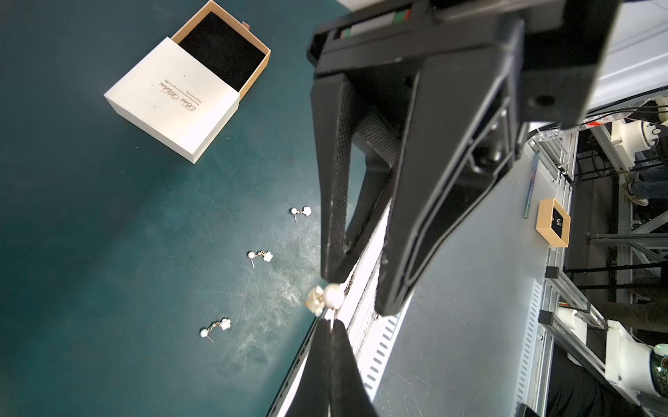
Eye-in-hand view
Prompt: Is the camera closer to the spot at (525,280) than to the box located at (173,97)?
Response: Nope.

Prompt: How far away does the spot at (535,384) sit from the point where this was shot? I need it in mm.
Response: 508 mm, roughly.

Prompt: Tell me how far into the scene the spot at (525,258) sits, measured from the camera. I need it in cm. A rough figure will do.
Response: That's 56 cm.

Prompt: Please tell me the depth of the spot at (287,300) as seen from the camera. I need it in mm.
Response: The depth is 308 mm.

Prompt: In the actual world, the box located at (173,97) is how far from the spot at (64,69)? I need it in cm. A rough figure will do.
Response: Approximately 11 cm.

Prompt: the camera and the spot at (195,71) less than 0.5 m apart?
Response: Yep.

